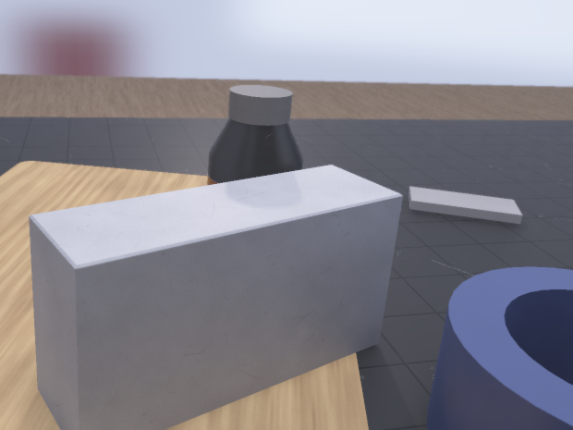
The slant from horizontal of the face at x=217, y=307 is 90 deg.
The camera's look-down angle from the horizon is 22 deg.
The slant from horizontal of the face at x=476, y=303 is 0 deg.
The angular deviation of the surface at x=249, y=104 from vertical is 0 deg.
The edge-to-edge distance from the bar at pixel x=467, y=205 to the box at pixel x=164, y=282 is 16.5 centimeters.
